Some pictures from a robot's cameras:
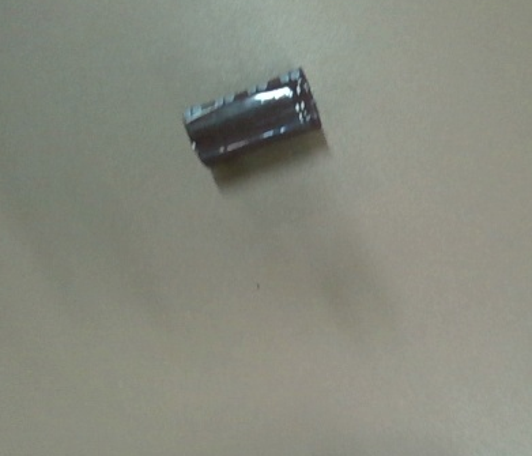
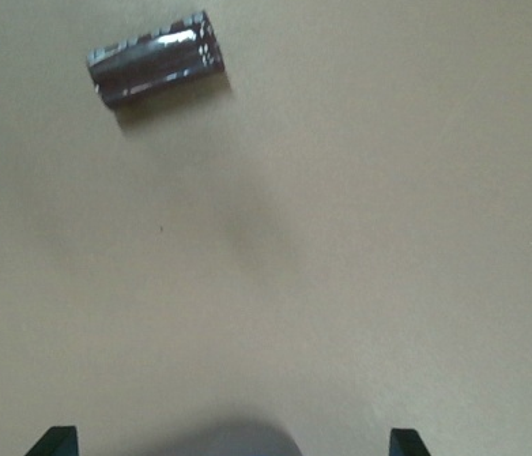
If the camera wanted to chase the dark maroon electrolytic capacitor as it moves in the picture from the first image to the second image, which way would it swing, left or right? left
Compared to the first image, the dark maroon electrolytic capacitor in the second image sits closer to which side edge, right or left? left
